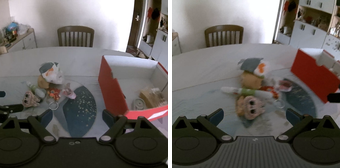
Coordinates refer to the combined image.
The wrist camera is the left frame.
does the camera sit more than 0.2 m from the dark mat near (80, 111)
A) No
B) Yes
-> B
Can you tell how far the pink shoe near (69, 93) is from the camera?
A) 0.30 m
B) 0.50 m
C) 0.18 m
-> A
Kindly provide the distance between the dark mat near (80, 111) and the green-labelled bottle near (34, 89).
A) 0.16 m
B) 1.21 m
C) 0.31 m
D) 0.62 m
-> A
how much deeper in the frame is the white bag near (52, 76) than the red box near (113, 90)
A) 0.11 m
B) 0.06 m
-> B
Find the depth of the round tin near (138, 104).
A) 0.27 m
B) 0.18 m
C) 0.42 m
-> A
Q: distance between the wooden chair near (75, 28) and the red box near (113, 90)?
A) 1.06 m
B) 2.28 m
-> A
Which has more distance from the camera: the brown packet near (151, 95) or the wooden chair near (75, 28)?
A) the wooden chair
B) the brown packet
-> A
